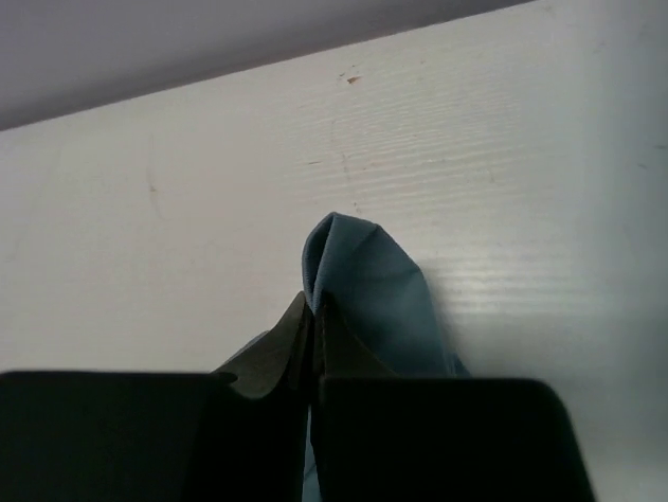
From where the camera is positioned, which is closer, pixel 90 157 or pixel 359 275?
pixel 359 275

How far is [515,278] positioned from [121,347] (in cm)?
21.2

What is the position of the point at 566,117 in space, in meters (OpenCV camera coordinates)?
(0.103, -0.059, 0.182)

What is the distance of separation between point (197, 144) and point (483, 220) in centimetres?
16.7

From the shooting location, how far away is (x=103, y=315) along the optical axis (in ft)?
0.800

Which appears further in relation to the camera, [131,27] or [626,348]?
[131,27]

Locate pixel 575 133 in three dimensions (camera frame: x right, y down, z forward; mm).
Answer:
(105, -51, 179)

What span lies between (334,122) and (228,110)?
0.068m

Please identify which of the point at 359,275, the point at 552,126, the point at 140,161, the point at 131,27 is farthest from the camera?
the point at 140,161

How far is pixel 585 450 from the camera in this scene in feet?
0.511

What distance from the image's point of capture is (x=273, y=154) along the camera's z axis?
0.746 feet

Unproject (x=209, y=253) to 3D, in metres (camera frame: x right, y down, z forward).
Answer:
(-0.069, 0.002, 0.228)

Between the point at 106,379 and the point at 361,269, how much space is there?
4.81 inches

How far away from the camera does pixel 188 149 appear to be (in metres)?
0.247

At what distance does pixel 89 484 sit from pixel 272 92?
9.17 inches

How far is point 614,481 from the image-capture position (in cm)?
15.1

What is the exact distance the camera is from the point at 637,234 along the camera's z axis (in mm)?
164

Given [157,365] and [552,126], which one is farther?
[157,365]

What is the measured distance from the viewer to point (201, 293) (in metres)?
0.225

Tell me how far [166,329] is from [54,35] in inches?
6.72

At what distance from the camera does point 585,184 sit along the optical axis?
6.84 inches

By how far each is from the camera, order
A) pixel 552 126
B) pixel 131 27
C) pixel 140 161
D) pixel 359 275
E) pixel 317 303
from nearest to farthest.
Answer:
pixel 317 303 < pixel 359 275 < pixel 552 126 < pixel 131 27 < pixel 140 161

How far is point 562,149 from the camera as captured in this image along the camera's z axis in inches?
7.07
